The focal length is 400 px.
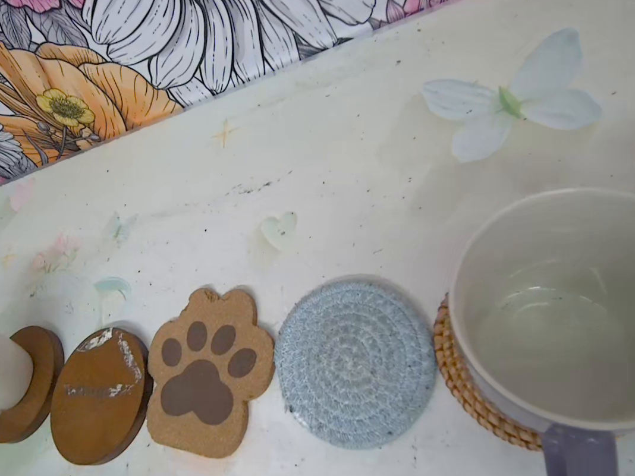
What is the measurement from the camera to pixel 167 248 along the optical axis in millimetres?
371

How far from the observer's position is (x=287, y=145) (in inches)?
14.62

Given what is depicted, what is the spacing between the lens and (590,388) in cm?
21.1

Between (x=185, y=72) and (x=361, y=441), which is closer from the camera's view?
(x=361, y=441)

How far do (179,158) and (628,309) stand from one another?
0.380 metres

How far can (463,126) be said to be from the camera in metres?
0.316

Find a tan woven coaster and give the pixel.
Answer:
[480,407]

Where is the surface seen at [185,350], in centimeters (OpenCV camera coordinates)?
(-10.7, 8.5, 30.6)

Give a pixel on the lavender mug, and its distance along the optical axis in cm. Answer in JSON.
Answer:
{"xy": [596, 301], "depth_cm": 22.3}

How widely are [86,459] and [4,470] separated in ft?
0.390

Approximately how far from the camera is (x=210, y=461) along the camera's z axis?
0.880 ft

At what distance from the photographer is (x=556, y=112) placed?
29.6 cm

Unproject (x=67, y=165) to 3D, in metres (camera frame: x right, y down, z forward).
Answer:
(-0.326, -0.087, 0.498)

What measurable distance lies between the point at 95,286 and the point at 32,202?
202 millimetres

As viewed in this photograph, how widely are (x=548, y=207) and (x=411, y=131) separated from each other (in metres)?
0.164

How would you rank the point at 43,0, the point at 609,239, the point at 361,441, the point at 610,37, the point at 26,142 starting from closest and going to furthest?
the point at 609,239, the point at 361,441, the point at 610,37, the point at 43,0, the point at 26,142

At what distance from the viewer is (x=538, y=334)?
0.228 metres

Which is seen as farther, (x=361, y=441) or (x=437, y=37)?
(x=437, y=37)

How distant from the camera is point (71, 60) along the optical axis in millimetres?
427
